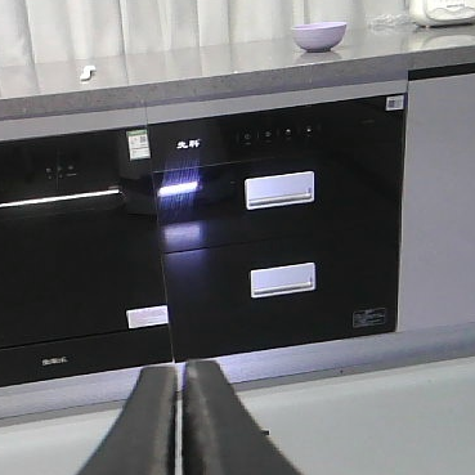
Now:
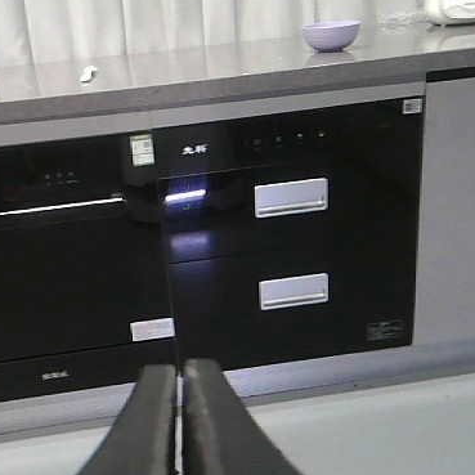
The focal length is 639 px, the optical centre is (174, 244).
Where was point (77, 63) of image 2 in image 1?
[77, 63]
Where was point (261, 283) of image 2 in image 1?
[252, 272]
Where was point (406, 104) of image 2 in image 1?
[389, 101]
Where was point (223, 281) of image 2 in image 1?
[215, 270]
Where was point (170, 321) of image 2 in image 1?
[164, 308]
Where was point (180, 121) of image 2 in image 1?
[175, 117]
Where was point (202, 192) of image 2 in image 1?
[195, 184]
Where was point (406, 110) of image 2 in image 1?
[389, 106]
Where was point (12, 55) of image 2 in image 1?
[13, 56]
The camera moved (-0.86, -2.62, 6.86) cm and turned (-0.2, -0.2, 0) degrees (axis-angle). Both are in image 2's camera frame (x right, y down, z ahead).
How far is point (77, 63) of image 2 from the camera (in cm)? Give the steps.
Match in image 1: (77, 63)
Lens distortion: small
Without the rotation = (77, 63) rotated by (0.2, 0.2, 0) degrees = (79, 61)
Shift in x = 79 - 77 = 2 px, too small to triangulate
Estimated depth ≈ 171.5 cm
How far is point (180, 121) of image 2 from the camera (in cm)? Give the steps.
Match in image 1: (175, 117)
Lens distortion: small
Without the rotation = (175, 117) rotated by (0.2, 0.2, 0) degrees = (177, 115)
Shift in y = 115 - 121 = -6 px, too small to triangulate
Estimated depth ≈ 131.9 cm
